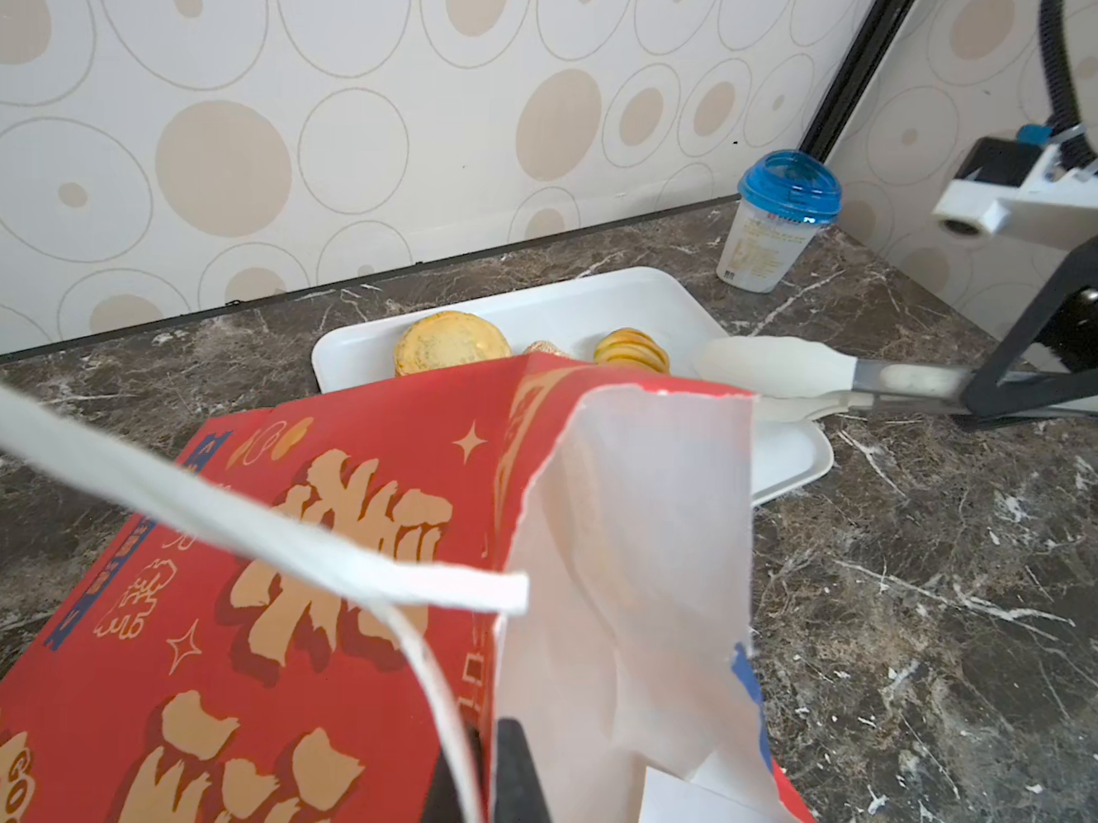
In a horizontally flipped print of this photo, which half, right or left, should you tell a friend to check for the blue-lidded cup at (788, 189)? Left
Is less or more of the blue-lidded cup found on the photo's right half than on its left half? More
